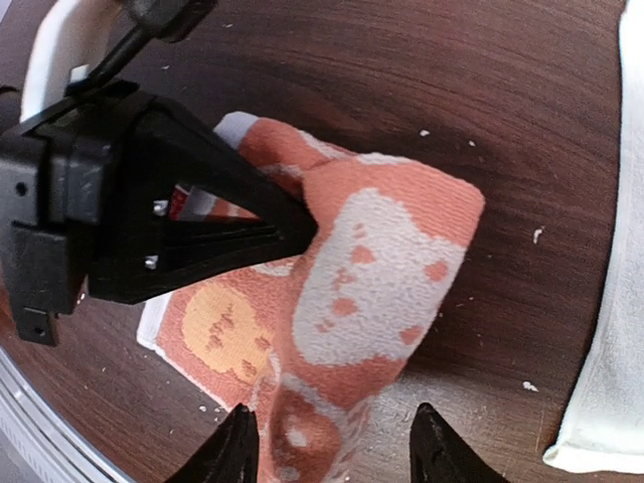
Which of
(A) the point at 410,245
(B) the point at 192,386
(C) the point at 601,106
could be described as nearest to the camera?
(A) the point at 410,245

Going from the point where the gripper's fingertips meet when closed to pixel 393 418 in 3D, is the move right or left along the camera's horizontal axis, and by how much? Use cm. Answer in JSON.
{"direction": "right", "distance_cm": 2.9}

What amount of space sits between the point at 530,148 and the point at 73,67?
6.96 inches

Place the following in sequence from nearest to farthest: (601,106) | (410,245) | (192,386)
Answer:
(410,245), (601,106), (192,386)

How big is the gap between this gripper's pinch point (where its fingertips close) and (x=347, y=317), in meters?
0.03

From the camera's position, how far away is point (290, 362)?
0.337ft

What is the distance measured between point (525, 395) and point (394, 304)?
93mm

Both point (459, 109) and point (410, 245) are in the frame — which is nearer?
point (410, 245)

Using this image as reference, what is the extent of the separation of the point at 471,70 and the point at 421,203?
0.09 meters

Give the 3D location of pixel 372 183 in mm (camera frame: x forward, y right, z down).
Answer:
(99, 13, -16)

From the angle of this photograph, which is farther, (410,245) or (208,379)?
(208,379)

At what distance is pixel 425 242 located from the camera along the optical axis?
9.6 cm

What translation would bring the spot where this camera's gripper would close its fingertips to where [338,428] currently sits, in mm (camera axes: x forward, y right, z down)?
(6, 2, 6)

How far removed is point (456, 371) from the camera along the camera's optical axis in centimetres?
13.5

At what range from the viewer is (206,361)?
147 mm

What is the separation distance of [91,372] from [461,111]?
27.9cm

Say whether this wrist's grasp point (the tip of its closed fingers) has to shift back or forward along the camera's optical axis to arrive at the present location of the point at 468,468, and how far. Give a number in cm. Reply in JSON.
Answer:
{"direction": "back", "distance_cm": 3.6}

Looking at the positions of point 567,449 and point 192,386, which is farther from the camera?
point 192,386

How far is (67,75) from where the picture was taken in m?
0.07

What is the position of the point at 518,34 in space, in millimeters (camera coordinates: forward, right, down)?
(130, 95, -102)

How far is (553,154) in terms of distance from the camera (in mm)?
127

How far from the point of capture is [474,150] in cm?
13.6

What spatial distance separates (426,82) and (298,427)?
15.0cm

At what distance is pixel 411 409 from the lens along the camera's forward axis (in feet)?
0.46

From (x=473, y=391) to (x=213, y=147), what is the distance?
0.15 m

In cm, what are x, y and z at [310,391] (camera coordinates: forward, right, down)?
(9.8, -0.5, 4.7)

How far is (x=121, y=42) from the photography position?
7.9cm
